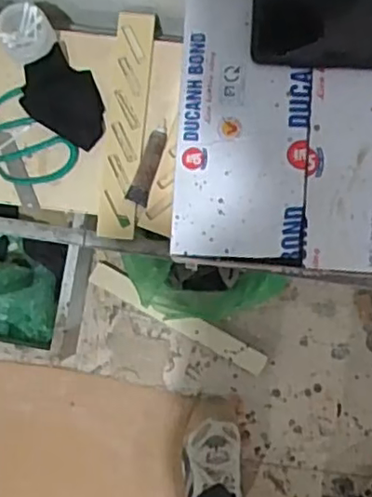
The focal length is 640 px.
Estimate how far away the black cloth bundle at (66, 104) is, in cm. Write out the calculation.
Edges: (25, 64), (103, 134)
True size ≈ 11.5 cm
Size in the image = √((103 − 25)² + (134 − 64)²) = 105 px
Depth = focal length × true size / size in the image = 640 × 11.5 / 105 = 70.1 cm
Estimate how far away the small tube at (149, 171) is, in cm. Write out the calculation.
Edges: (164, 126), (139, 206)
True size ≈ 9.2 cm
Size in the image = √((164 − 139)² + (206 − 126)²) = 84 px
Depth = focal length × true size / size in the image = 640 × 9.2 / 84 = 70.1 cm
